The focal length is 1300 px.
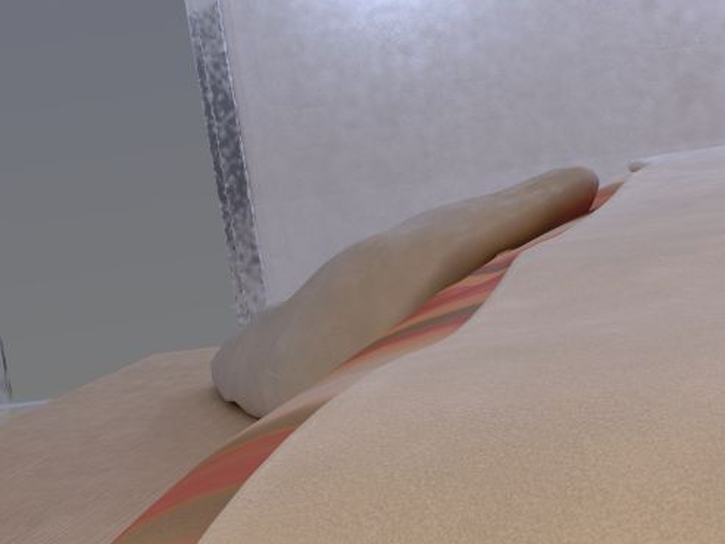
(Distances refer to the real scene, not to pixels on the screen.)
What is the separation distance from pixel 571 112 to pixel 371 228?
615mm

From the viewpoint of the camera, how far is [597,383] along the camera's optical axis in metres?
0.42

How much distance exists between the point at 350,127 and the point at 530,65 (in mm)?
505

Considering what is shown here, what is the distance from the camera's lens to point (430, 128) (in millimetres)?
3399

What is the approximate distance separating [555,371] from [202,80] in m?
3.20

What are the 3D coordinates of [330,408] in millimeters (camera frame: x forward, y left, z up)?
(456, 11, -47)

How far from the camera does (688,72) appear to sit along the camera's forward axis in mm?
3190

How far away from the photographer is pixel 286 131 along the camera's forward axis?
11.5ft

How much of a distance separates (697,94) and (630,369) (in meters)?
2.90

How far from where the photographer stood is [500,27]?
3310 mm

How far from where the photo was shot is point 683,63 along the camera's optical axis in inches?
126

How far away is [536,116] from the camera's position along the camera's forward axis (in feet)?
10.9

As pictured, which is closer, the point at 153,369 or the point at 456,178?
the point at 153,369

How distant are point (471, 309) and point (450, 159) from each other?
263 cm

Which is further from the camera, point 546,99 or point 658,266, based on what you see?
point 546,99

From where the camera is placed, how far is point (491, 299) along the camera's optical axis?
68 cm

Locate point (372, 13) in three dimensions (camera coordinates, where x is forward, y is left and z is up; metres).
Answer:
(3.40, -0.03, 0.67)

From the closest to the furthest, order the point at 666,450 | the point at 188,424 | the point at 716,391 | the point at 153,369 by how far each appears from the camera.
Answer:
1. the point at 666,450
2. the point at 716,391
3. the point at 188,424
4. the point at 153,369

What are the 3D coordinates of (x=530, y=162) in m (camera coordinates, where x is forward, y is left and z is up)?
(3.34, -0.43, 0.28)

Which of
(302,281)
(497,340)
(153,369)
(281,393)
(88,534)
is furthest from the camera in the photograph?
(302,281)

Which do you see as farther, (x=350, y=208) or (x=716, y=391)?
(x=350, y=208)

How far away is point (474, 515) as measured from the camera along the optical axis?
1.18 ft

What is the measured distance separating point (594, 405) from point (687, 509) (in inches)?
2.7
